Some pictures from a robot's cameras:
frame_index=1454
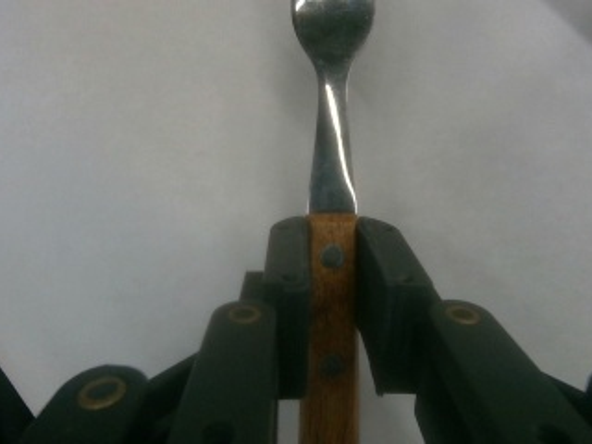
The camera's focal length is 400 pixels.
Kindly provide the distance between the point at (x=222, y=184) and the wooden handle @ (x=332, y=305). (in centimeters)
6.4
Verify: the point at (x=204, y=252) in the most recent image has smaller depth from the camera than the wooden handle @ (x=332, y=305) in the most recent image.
no
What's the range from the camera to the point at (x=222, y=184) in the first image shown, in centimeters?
13.4
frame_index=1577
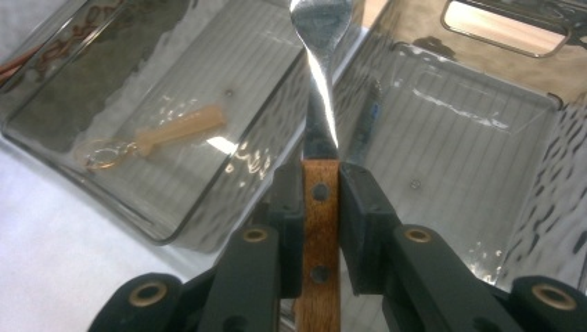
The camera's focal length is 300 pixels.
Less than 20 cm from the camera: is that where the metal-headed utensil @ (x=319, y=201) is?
yes
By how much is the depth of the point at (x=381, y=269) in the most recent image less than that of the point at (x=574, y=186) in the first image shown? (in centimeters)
6.1
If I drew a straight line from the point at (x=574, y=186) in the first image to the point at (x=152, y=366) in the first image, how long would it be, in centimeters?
15.0
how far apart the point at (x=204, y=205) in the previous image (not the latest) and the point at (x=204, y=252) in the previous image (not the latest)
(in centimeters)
1.5
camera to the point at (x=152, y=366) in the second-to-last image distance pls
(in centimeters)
12.7
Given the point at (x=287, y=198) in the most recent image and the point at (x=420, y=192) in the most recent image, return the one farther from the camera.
point at (x=420, y=192) in the most recent image
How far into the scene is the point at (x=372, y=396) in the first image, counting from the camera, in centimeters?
12.1
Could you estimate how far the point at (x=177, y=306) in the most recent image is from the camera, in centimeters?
5.5
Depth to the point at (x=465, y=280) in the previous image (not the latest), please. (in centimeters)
12.9
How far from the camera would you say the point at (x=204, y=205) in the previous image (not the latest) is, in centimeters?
13.4
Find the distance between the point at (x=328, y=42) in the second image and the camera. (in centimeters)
9.6
